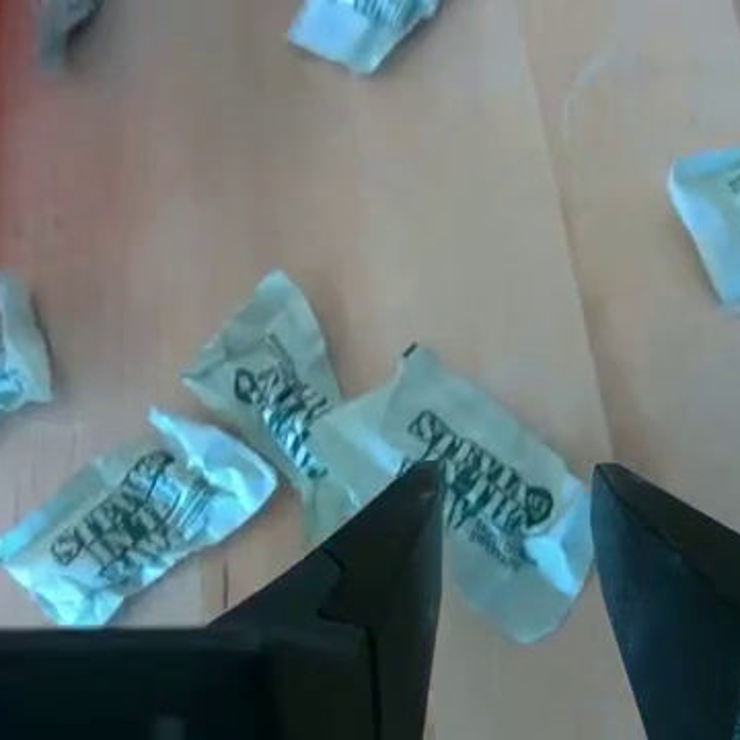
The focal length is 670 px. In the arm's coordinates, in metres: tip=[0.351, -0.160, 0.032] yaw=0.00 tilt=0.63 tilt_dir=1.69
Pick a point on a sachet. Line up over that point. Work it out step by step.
Sachet: at (519, 553)
Going straight down, the gripper lands at: (519, 501)
Offset right in the image ≈ 0.000 m
Offset up in the image ≈ -0.010 m
Image right, in the arm's axes = (cos(yaw), sin(yaw)) = (cos(0.00), sin(0.00)) = (1.000, 0.000)
Image up, in the arm's axes = (-sin(yaw), cos(yaw)) = (0.000, 1.000)
Move = offset right × image right + offset up × image up = 0.000 × (1.000, 0.000) + (-0.010) × (0.000, 1.000) = (0.000, -0.010) m
Goal = tip + move = (0.351, -0.160) + (0.000, -0.010) = (0.351, -0.170) m
Length of the move = √(0.000² + (-0.010)²) = 0.010 m
Lined up before moving (within 0.02 m)? 0.010 < 0.02, so yes
